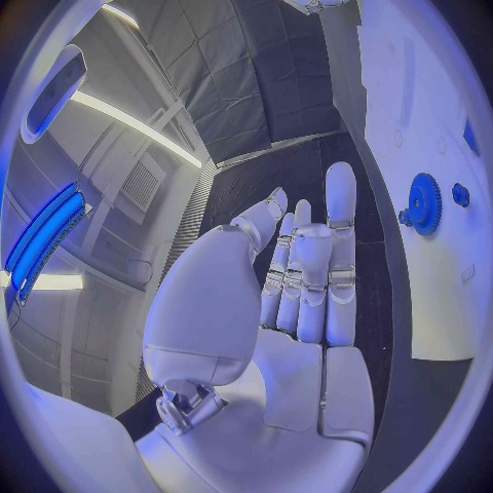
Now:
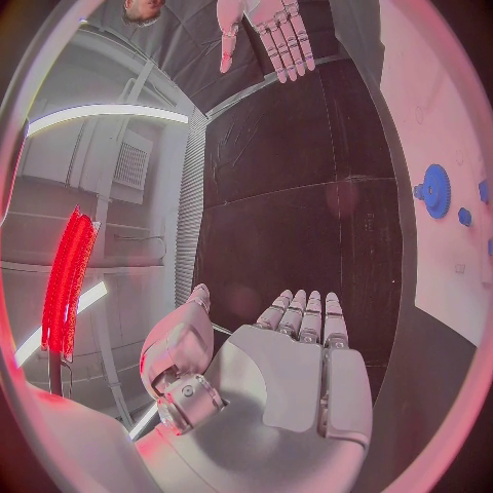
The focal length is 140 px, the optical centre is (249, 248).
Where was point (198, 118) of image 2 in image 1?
[210, 167]
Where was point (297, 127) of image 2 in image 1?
[294, 191]
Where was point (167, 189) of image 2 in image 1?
[168, 222]
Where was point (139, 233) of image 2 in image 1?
[130, 251]
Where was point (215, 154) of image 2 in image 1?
[216, 202]
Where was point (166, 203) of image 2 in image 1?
[163, 235]
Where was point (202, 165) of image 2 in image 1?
[203, 209]
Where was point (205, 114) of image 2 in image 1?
[216, 164]
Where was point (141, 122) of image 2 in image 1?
[160, 151]
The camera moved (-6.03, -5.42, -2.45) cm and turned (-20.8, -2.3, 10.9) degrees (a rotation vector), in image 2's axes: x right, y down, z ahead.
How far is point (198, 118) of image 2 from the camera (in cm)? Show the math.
Same point in image 1: (210, 167)
Lens distortion: too large to triangulate
Depth ≈ 131.8 cm
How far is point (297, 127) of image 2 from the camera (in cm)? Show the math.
Same point in image 1: (294, 191)
Lens distortion: too large to triangulate
Depth ≈ 74.7 cm
